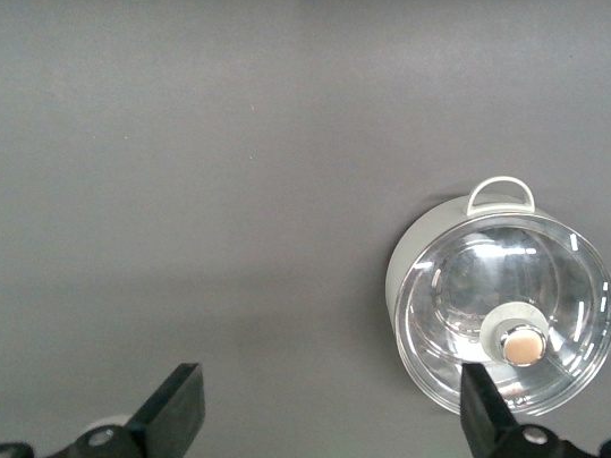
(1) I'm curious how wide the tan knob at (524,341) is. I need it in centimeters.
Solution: 4.2 cm
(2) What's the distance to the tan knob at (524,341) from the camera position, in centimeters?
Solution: 41.8 cm
